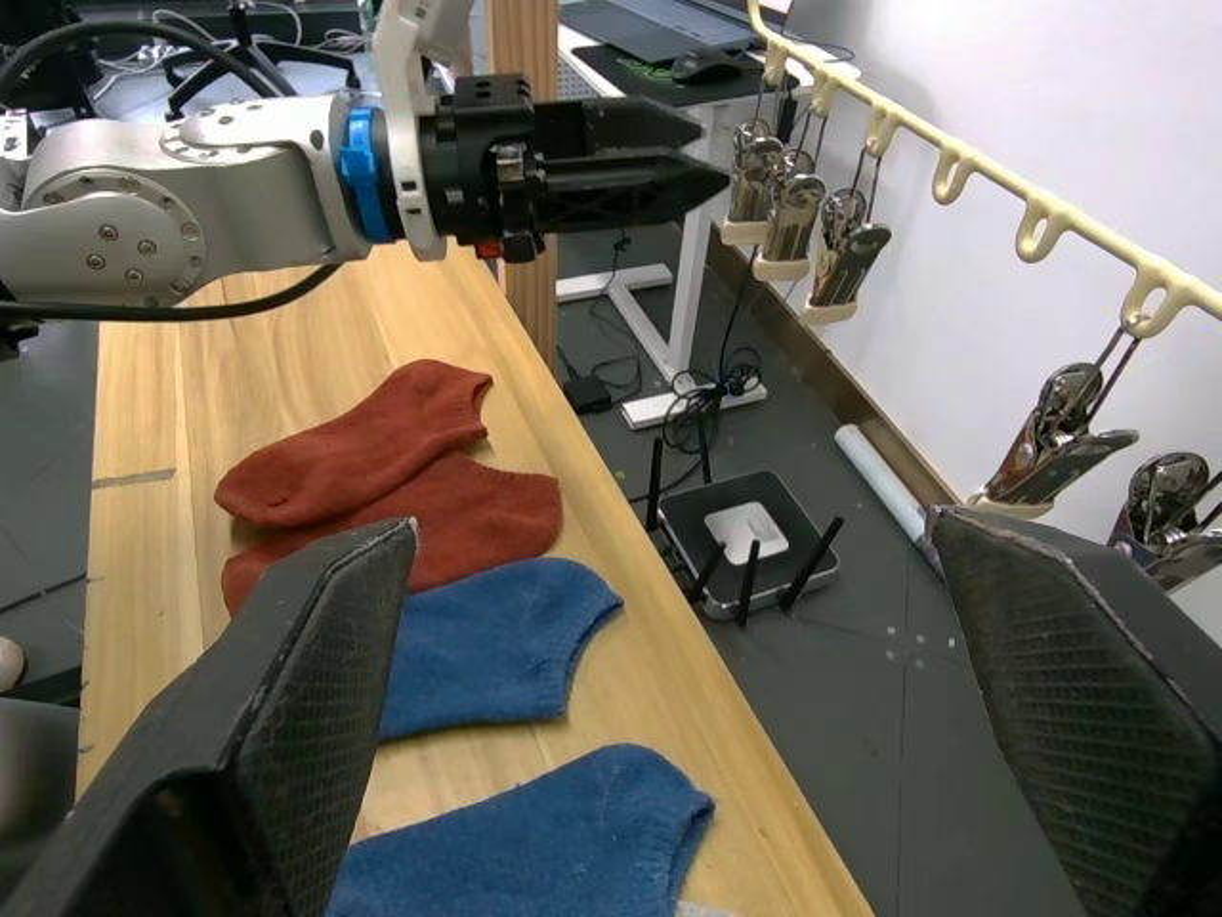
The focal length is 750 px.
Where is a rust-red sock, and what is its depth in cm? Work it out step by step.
Location: (316, 476)
Opposite edges: (243, 517), (488, 376)
Apparent size = √((488 − 243)² + (517 − 376)²) = 283 px
Physical size ≈ 18.3 cm
Distance from the camera = focal length × physical size ÷ apparent size = 750 × 18.3 ÷ 283 = 48.5 cm
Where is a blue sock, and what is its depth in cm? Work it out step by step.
Location: (596, 839)
Opposite edges: (398, 831), (705, 831)
Apparent size = 705 − 398 = 307 px
Physical size ≈ 13.3 cm
Distance from the camera = focal length × physical size ÷ apparent size = 750 × 13.3 ÷ 307 = 32.5 cm
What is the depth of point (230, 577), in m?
0.39
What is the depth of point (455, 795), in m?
0.34
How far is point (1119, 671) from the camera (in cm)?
6.7
